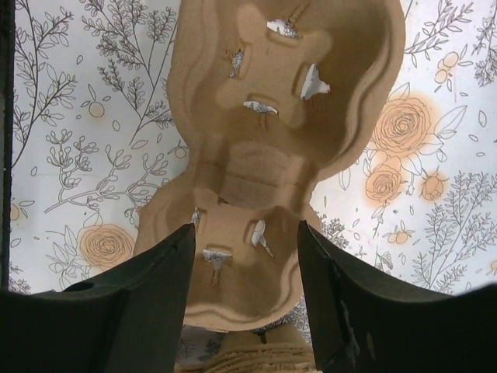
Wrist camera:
> Which way, and how far, should the hand shift sideways to be centered on the brown moulded-pulp cup carrier seen at [265, 139] in inches?
right by 0.4
> how far ahead along the gripper direction is the brown moulded-pulp cup carrier seen at [265, 139]
Answer in inches. Digits only.
1.7
